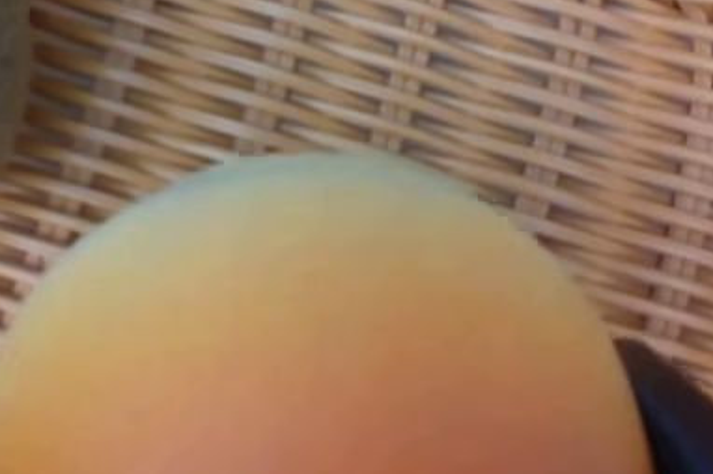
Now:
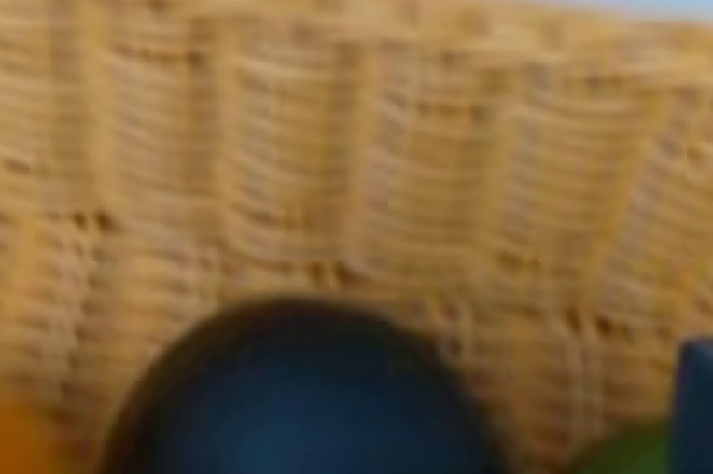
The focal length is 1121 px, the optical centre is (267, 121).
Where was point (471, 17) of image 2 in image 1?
out of view
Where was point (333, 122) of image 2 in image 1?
out of view
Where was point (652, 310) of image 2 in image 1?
out of view
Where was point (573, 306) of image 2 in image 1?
out of view
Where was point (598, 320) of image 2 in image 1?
out of view
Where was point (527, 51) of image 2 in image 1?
out of view
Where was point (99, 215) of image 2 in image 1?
out of view
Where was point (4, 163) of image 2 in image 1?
out of view
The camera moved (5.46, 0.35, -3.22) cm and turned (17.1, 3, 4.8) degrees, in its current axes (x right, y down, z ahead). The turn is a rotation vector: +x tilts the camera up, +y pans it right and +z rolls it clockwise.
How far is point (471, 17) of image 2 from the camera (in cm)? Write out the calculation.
Match in image 1: out of view, so can't triangulate
Depth ≈ 18.4 cm
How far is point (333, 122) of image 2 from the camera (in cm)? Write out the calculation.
Match in image 1: out of view, so can't triangulate
Depth ≈ 19.8 cm
